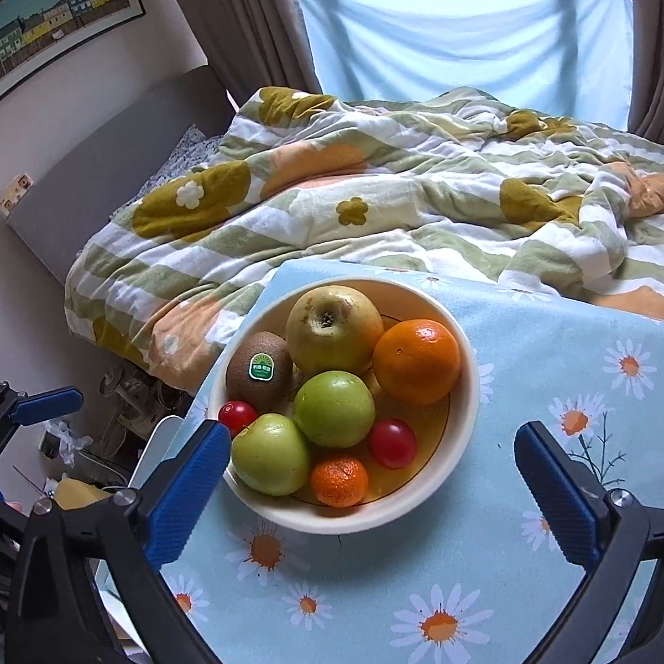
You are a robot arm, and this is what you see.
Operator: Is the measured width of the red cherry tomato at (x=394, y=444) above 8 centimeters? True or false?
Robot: False.
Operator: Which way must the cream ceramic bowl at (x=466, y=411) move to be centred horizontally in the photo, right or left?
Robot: Left.
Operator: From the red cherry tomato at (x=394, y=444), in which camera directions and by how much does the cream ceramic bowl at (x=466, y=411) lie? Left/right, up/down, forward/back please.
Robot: 4.4 centimeters to the right, 2.0 centimeters up, 0.2 centimeters back.
